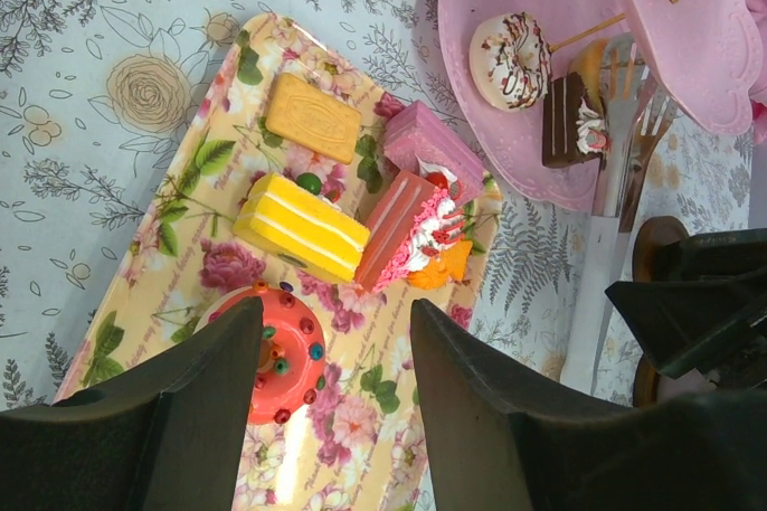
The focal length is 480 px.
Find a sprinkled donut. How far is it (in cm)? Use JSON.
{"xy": [511, 69], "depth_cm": 32.8}
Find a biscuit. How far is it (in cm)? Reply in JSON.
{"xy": [311, 119], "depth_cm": 27.1}
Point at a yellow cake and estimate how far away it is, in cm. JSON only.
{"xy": [291, 223], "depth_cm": 24.0}
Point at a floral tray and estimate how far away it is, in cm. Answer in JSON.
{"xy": [340, 460], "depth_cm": 28.2}
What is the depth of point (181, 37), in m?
0.25
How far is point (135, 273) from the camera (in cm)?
22.6
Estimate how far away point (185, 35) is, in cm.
24.8
